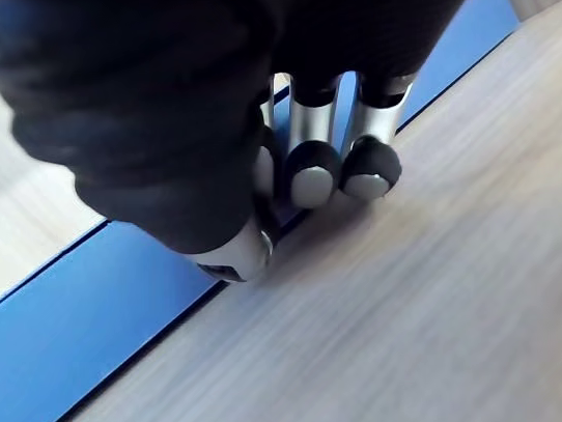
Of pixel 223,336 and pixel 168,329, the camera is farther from pixel 168,329.
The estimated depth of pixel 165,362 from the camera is 100 millimeters.
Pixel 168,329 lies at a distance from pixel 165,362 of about 22 millimeters.
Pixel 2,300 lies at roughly 100 millimeters from the camera.
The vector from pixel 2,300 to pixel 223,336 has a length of 79 millimeters.
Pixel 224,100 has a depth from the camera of 56 millimeters.
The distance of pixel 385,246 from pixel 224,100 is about 59 millimeters.
